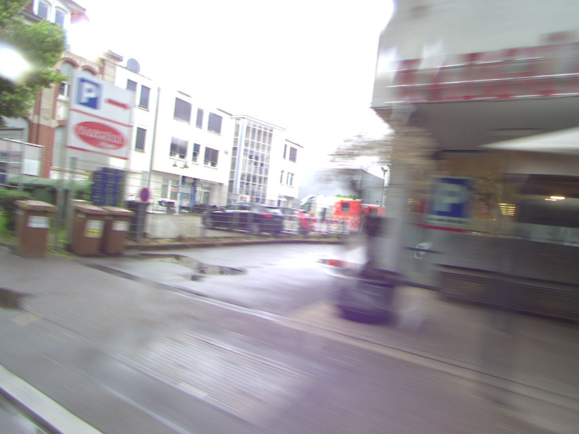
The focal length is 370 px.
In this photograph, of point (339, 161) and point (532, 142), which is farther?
point (339, 161)

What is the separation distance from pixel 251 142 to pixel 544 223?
36.3 meters

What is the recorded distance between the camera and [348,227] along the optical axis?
89.7 ft

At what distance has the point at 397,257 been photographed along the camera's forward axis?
19.7ft

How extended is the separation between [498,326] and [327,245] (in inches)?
527

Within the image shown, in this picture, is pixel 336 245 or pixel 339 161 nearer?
pixel 339 161

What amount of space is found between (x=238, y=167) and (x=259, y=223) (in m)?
22.4

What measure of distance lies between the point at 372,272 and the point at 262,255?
264 inches

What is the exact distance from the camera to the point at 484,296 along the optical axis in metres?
6.88

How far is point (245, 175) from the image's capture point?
41210 millimetres

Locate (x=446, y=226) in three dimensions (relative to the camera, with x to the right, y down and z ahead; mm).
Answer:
(3422, 207, 8220)

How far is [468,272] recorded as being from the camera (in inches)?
272

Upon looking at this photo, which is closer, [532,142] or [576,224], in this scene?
[532,142]

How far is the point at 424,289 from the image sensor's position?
27.1 feet

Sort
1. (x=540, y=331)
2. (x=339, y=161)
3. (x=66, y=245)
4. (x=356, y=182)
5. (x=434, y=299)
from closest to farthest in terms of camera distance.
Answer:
(x=339, y=161), (x=356, y=182), (x=540, y=331), (x=434, y=299), (x=66, y=245)

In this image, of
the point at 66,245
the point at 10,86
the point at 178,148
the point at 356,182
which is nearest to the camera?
the point at 356,182

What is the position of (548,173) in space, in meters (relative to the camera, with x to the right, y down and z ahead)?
(2.10, -0.34, 3.08)

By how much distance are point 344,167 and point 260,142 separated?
113 feet

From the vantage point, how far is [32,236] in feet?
23.6

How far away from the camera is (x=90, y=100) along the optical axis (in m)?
8.39

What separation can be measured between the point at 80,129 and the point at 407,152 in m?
7.14

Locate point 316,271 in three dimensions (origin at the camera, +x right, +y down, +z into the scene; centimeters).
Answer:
(70, 138, 982)

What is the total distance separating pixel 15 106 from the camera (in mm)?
14512
